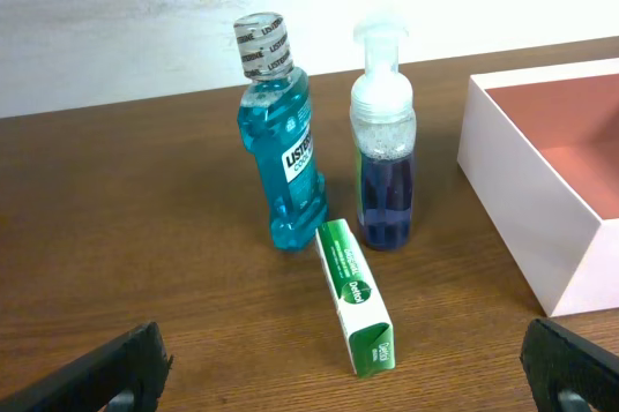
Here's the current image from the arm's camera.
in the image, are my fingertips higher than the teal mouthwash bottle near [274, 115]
No.
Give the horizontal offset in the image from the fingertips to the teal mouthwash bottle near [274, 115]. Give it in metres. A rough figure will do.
Left by 0.05 metres.
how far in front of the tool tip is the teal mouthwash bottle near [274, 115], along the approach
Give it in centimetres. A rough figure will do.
Around 17 centimetres.
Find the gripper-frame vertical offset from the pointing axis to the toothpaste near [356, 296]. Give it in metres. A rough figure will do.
Down by 0.07 metres.
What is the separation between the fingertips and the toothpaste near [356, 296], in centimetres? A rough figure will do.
Around 12 centimetres.
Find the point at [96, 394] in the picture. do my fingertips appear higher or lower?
Higher.
